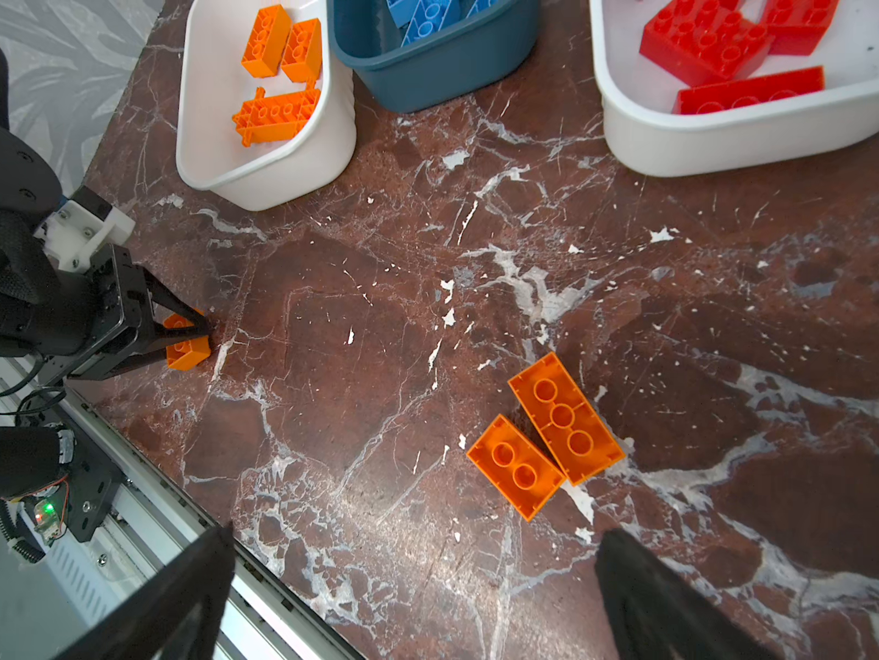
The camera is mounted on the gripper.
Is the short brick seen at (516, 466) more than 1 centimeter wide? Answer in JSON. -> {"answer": true}
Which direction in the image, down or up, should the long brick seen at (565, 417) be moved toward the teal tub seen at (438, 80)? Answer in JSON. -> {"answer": "up"}
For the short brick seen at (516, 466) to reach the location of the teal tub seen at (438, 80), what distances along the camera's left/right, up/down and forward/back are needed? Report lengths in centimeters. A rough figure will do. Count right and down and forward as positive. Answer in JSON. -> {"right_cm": -4, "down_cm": -25, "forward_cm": 7}
